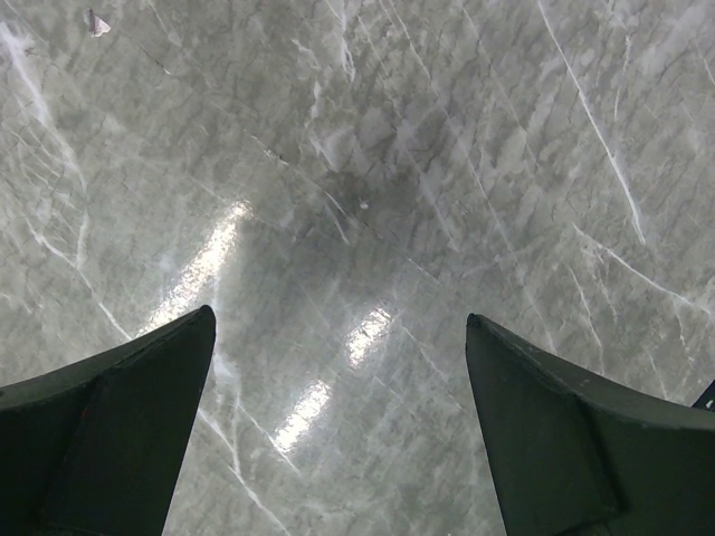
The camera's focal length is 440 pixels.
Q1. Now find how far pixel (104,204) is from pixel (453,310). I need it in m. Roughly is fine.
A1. Somewhere around 0.20 m.

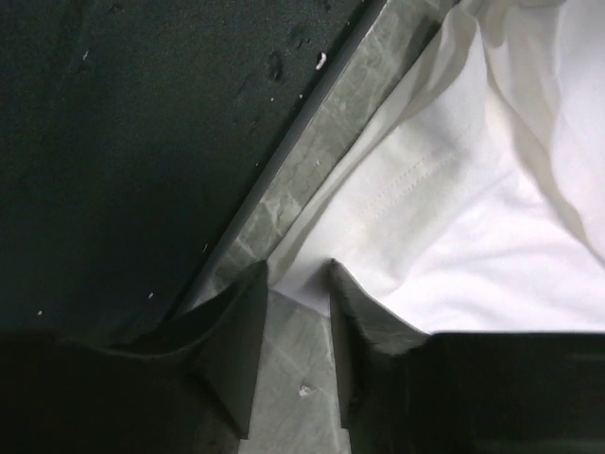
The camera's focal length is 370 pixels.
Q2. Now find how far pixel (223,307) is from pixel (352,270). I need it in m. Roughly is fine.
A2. Somewhere around 0.08 m.

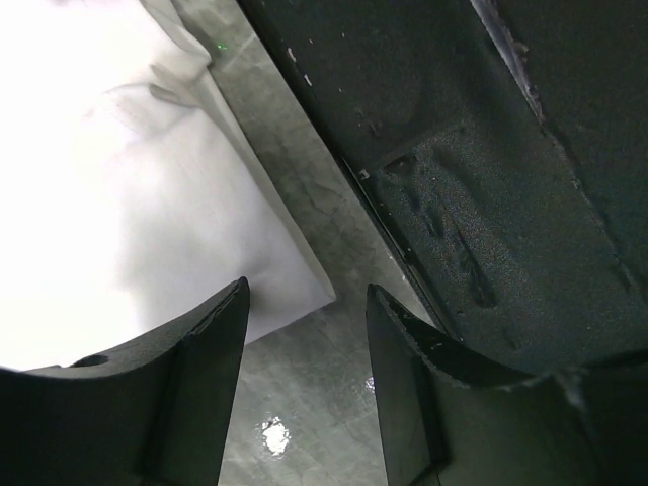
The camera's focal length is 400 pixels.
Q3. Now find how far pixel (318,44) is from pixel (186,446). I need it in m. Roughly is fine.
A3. Somewhere around 0.13 m.

